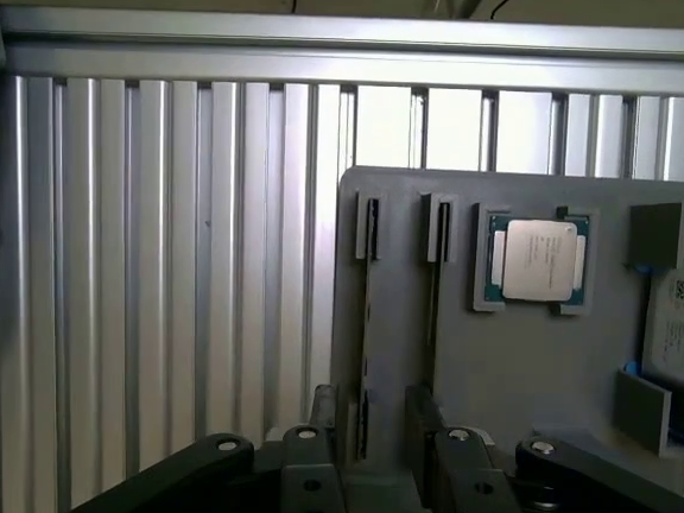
The grey fixture at (525, 380) is at a depth of 26.2 centimetres.
The camera is separated from the surface at (488, 373) by 26.1 centimetres.
The camera's distance to the ram at (365, 344) comes out to 25.5 centimetres.
The estimated distance from the ram at (365, 344) to the surface at (374, 196) is 8.1 centimetres.
The surface at (430, 105) sits 26.3 centimetres from the camera.
Straight-line distance, the grey fixture at (525, 380) to the surface at (181, 145): 23.4 centimetres.
